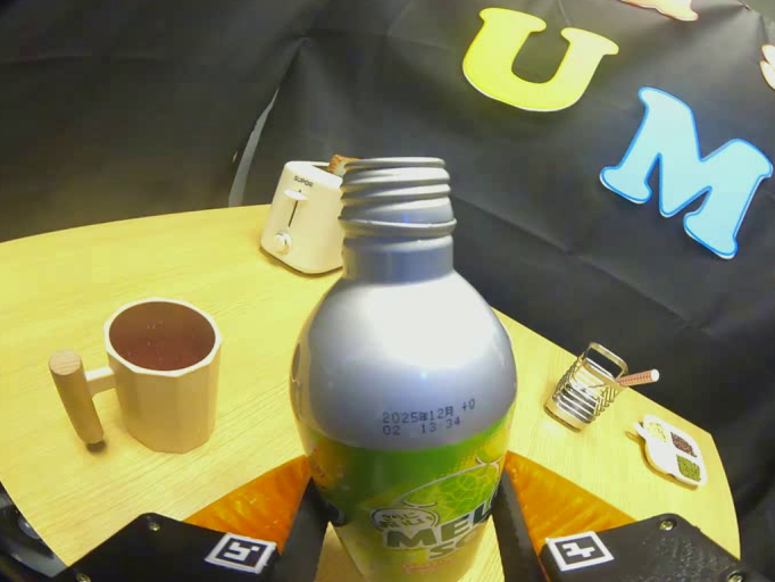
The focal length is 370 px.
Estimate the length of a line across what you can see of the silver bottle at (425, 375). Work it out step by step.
Real span: about 5.8 cm
Opposite edges: (291, 375), (516, 375)
Span in the image = 516 - 291 = 225 px
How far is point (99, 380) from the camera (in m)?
0.18
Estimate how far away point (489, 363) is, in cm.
8.8
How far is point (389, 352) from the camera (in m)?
0.08
